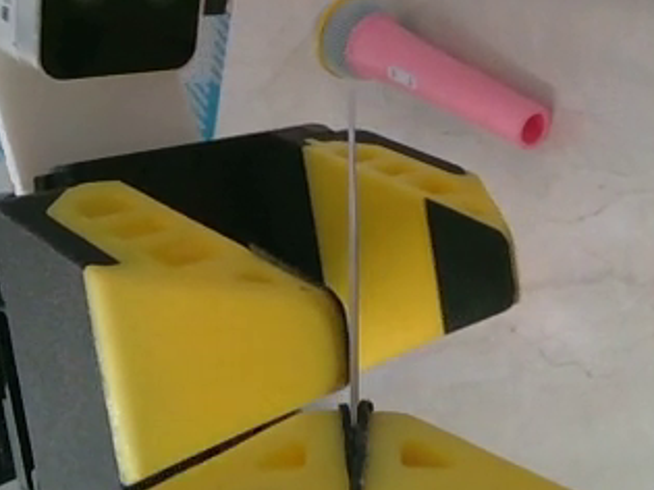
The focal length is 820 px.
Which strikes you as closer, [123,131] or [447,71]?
[123,131]

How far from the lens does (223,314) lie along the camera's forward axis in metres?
0.124

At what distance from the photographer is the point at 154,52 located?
190mm

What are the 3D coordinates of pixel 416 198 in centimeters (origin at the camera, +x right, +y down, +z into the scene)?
(1.8, -1.0, 16.8)

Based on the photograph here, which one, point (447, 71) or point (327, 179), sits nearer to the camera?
point (327, 179)

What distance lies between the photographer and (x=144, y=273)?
0.410 feet

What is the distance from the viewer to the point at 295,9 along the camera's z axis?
60.5 centimetres

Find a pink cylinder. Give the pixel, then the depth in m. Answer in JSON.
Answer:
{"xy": [439, 84], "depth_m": 0.403}

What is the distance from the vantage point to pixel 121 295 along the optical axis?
0.123m

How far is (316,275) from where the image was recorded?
0.200m

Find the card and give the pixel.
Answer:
(353,254)

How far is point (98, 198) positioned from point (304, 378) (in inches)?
2.21

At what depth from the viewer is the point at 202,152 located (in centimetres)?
19.8

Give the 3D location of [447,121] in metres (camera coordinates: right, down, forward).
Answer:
(0.066, -0.068, 0.444)

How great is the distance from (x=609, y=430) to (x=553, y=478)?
45 mm

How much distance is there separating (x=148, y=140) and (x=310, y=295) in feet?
0.335

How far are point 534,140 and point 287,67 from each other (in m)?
0.288

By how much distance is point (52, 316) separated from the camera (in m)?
0.136

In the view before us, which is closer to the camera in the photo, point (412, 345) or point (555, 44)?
point (412, 345)
